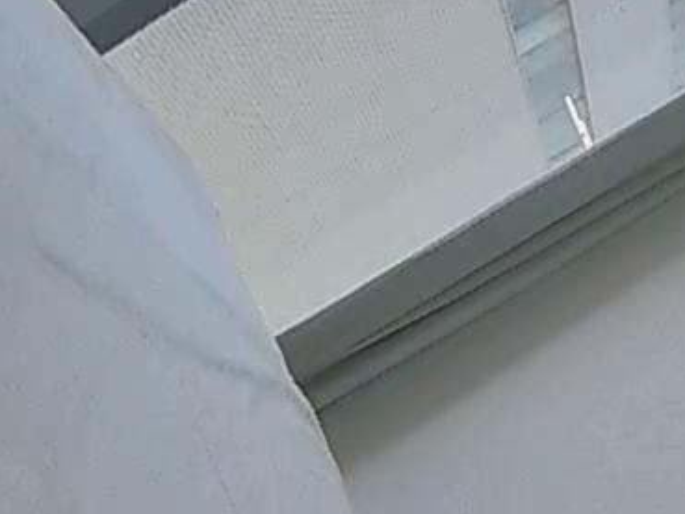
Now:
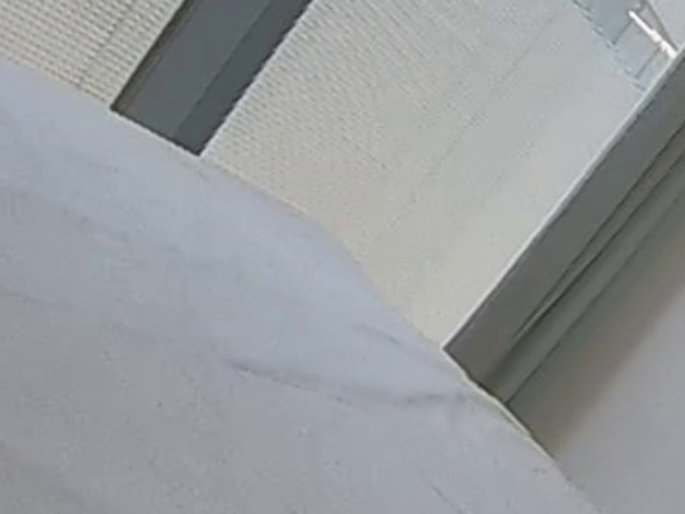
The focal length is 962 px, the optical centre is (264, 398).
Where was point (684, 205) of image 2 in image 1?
[549, 285]
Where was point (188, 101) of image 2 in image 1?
out of view
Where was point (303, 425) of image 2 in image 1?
[92, 345]
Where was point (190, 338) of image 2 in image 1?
[6, 212]
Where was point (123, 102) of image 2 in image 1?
out of view
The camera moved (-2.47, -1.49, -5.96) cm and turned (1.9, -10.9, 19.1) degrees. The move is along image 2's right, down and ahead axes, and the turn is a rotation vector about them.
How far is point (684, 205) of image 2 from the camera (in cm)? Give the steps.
Same point in image 1: (549, 285)
Lens distortion: too large to triangulate
Estimated depth ≈ 199.3 cm
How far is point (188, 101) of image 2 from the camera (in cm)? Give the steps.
Same point in image 1: out of view, so can't triangulate
Estimated depth ≈ 143.4 cm
